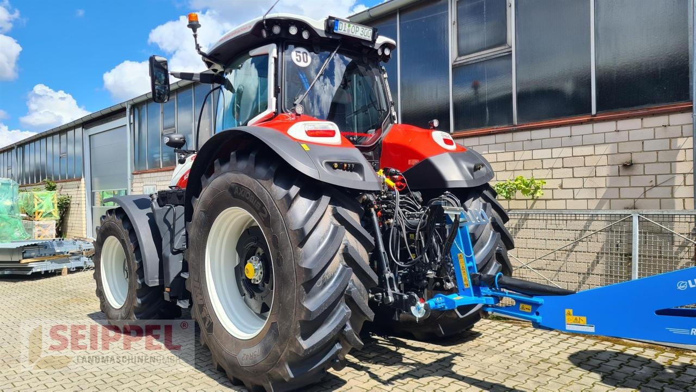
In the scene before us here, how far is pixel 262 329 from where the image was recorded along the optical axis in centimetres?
285

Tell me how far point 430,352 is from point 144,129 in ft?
42.0

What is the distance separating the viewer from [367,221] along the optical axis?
316 cm

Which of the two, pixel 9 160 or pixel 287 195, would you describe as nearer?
pixel 287 195

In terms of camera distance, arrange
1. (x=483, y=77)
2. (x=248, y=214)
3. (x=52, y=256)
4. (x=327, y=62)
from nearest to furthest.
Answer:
1. (x=248, y=214)
2. (x=327, y=62)
3. (x=483, y=77)
4. (x=52, y=256)

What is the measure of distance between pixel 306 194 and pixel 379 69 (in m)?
1.91

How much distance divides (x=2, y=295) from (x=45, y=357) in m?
4.19

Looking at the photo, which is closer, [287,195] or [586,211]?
[287,195]

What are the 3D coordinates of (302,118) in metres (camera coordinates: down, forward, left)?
(-0.55, 3.26, 0.32)

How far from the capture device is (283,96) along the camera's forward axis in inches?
136

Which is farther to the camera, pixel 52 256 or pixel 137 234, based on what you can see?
pixel 52 256

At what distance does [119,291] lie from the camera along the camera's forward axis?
4.91 meters

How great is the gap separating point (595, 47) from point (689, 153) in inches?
62.1

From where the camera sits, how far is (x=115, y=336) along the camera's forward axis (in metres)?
4.45

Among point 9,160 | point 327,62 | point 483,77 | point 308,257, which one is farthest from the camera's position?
point 9,160

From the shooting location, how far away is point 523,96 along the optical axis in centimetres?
607

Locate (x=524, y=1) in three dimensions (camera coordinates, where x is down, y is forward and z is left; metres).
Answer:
(-2.53, 6.05, -2.30)

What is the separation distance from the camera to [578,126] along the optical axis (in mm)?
5547

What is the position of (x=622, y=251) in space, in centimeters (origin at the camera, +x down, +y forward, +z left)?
(55, 465, -275)

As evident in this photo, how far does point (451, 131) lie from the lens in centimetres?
690

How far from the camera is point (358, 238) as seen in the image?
8.82 ft

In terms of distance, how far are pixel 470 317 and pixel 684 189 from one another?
2.95 metres

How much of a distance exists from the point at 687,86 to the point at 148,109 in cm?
1324
